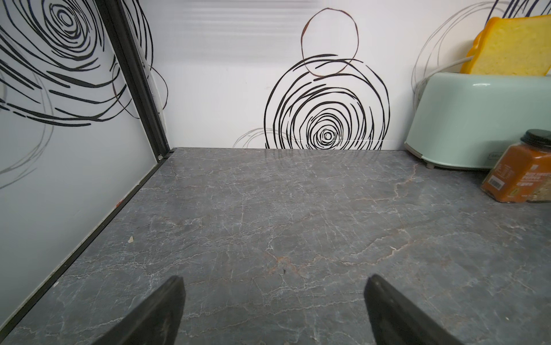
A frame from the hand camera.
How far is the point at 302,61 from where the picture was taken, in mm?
404 mm
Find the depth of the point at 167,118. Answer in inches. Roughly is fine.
18 in
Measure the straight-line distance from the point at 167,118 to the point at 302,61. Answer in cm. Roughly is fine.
34 cm
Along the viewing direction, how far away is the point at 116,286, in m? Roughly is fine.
0.22 m
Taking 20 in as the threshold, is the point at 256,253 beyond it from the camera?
No
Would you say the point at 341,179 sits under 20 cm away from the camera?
No
